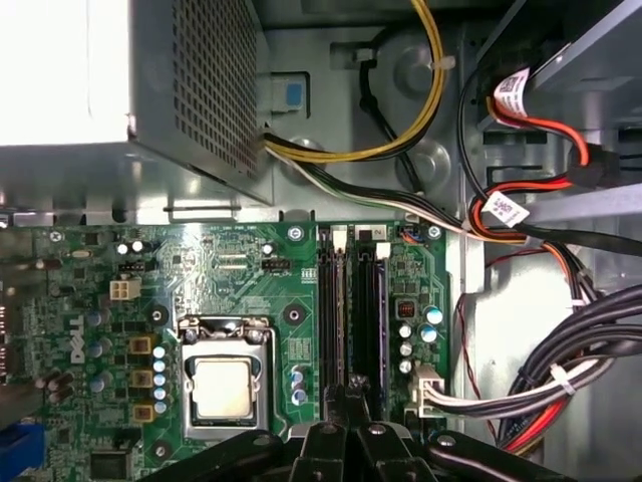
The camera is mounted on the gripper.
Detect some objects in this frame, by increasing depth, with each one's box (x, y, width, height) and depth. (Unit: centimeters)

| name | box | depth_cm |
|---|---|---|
| black cable bundle | [499, 285, 143, 162] | 15.0 |
| black cable bundle | [300, 163, 161, 64] | 20.3 |
| silver CPU processor | [179, 316, 96, 125] | 20.8 |
| green motherboard | [0, 222, 449, 260] | 20.9 |

